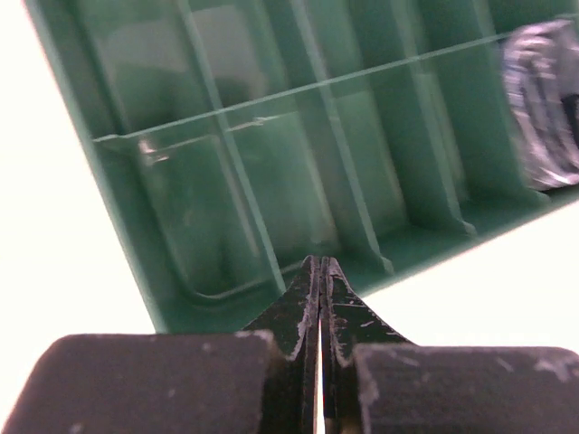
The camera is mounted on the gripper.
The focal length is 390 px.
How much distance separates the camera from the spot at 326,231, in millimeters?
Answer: Around 291 mm.
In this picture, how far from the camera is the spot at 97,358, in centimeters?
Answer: Somewhere near 3.6 cm.
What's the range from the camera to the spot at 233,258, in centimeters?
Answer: Close to 27.6 cm.
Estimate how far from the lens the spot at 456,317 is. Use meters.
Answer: Depth: 0.319 m.
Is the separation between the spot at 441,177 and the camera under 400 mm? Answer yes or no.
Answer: Yes.
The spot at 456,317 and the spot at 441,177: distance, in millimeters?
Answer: About 137 mm apart.
